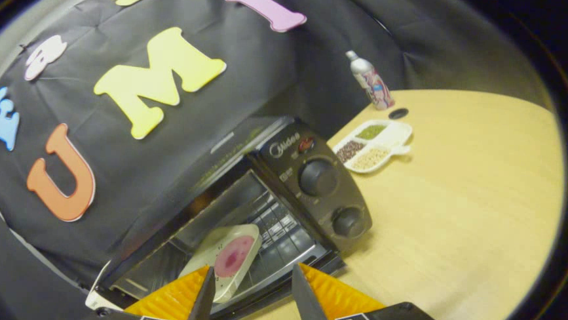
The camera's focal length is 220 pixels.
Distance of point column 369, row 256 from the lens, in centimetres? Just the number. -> 22.7
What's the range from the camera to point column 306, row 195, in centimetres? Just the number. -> 19.4
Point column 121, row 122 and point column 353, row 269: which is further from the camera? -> point column 121, row 122
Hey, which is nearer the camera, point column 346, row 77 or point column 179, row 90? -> point column 179, row 90
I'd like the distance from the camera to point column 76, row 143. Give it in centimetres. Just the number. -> 40.5
